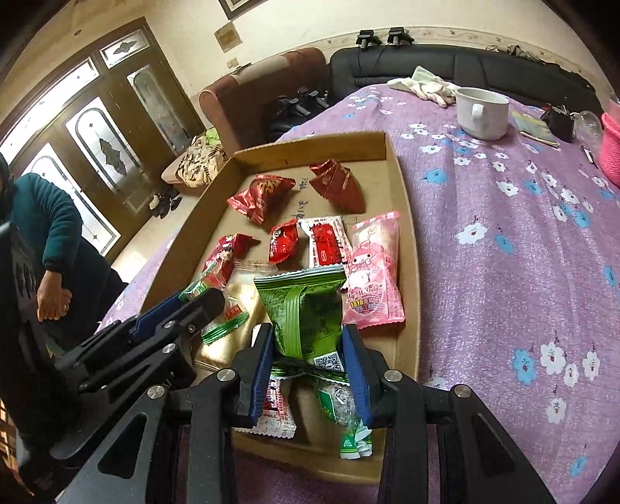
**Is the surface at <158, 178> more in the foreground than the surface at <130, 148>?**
Nope

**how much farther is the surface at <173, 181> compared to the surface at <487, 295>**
It's 1.887 m deeper.

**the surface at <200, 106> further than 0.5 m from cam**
Yep

